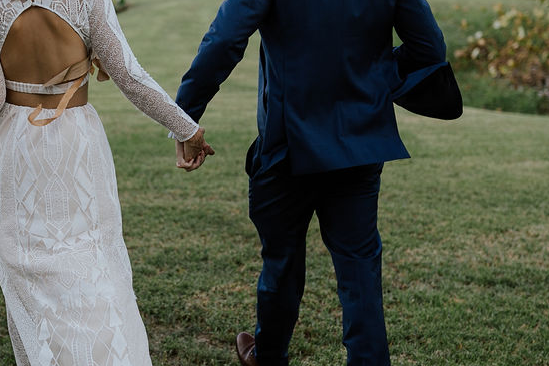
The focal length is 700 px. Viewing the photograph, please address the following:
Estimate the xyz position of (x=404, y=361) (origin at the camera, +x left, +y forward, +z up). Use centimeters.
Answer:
(-59, 343, -83)

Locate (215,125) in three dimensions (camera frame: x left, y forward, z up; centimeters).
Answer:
(64, 766, 62)

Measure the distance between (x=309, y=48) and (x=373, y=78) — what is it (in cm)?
28

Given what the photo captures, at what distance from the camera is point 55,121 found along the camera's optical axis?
225 cm

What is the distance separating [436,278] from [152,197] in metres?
2.28

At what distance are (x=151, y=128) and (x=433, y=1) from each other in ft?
30.6

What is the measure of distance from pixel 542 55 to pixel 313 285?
25.7 ft

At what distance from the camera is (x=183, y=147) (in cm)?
263

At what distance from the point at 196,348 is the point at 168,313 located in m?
0.39

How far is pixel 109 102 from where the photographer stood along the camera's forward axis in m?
8.86

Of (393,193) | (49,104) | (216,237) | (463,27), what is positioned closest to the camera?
(49,104)

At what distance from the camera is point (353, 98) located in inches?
104

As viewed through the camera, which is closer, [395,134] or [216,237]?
[395,134]

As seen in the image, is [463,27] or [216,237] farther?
[463,27]

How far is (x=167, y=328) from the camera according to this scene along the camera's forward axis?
3658mm

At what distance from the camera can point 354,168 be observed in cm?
266

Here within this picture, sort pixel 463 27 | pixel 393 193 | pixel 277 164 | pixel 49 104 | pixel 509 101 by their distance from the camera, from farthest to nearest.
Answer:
pixel 463 27 → pixel 509 101 → pixel 393 193 → pixel 277 164 → pixel 49 104

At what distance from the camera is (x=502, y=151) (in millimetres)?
6973

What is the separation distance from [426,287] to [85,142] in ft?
8.20

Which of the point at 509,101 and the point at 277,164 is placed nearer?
the point at 277,164

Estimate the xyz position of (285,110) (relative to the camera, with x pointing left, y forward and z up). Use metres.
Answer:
(-0.04, 2.63, 0.27)

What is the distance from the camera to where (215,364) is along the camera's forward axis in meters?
3.35

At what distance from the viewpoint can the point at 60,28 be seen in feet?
7.24
